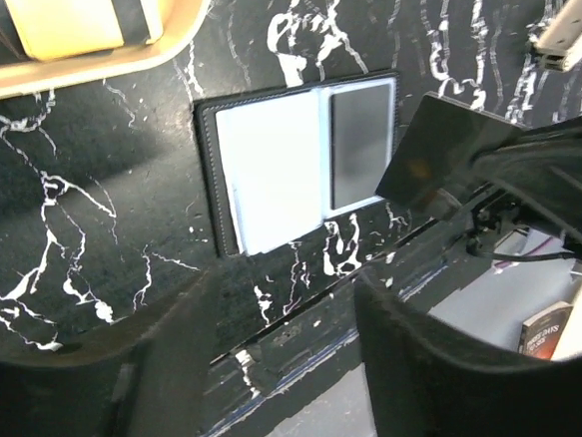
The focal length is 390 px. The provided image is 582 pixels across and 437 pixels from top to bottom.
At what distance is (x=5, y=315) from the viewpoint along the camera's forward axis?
0.660 ft

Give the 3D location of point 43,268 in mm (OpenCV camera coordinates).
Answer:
(-130, 27, 203)

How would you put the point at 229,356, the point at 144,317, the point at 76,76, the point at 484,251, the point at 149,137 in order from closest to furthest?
the point at 144,317 → the point at 76,76 → the point at 149,137 → the point at 229,356 → the point at 484,251

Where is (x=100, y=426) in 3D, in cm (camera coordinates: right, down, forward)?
(-3.0, 3.3, 6.0)

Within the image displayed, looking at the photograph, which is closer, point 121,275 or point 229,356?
point 121,275

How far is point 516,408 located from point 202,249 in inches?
8.82

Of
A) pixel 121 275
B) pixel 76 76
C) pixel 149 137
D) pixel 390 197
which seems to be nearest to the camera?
pixel 76 76

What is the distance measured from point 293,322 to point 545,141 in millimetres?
228

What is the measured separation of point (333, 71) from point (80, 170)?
166 mm

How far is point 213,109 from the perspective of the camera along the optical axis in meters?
0.223

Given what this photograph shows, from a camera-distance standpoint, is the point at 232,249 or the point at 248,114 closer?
the point at 248,114

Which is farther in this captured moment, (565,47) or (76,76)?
(565,47)

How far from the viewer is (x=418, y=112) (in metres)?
0.212

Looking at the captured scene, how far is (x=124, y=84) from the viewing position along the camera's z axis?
19.3 centimetres

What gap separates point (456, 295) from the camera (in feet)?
1.600

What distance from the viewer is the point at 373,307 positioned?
4.38 inches

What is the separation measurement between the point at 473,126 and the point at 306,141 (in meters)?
0.100

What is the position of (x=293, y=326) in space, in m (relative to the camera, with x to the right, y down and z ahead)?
(0.003, 0.094, 0.338)

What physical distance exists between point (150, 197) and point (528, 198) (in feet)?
0.690

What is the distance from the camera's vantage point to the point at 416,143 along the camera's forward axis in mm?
222

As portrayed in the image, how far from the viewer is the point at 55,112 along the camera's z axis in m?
0.181

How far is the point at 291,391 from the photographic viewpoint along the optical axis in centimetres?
36.7

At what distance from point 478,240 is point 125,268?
1.248 ft
